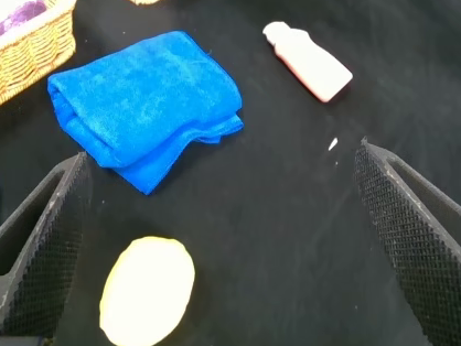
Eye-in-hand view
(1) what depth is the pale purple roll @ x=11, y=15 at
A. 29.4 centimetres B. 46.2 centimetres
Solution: A.
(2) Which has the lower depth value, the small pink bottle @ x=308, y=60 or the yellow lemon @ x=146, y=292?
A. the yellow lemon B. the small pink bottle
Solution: A.
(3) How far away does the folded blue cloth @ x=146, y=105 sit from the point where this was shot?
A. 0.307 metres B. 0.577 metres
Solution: A.
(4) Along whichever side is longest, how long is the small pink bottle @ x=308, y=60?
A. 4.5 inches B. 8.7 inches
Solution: A.
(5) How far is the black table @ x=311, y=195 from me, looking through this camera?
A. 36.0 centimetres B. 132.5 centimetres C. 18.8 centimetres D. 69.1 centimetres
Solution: A.
